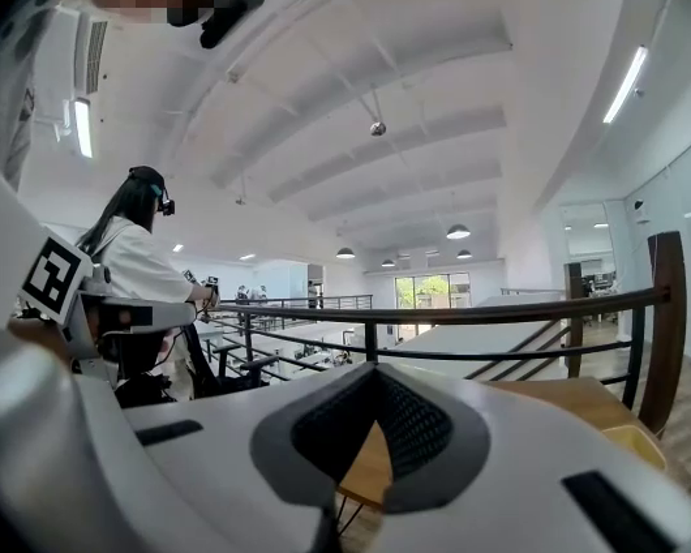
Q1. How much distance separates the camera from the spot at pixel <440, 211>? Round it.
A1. roughly 5.6m

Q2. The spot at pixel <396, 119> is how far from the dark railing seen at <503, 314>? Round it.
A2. roughly 3.6m

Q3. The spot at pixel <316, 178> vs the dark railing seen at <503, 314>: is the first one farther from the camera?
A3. yes

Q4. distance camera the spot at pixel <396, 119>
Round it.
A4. roughly 2.8m

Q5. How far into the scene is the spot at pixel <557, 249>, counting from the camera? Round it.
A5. roughly 2.1m

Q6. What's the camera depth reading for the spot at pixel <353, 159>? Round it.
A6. roughly 4.0m

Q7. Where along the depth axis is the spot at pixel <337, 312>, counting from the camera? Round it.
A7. roughly 1.3m

